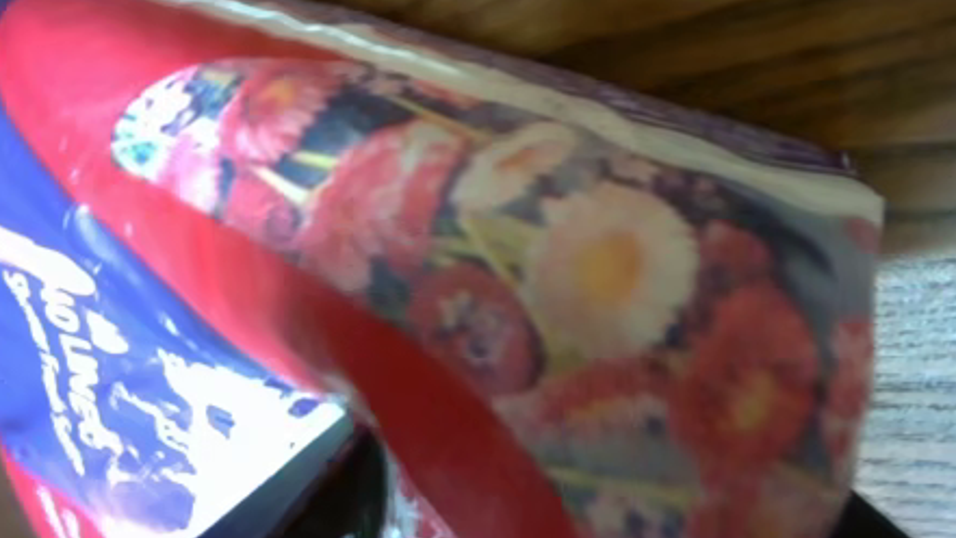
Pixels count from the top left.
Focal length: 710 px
What distance lies between the package and the tips of the gripper (cm)? No need to be exact. -> 5
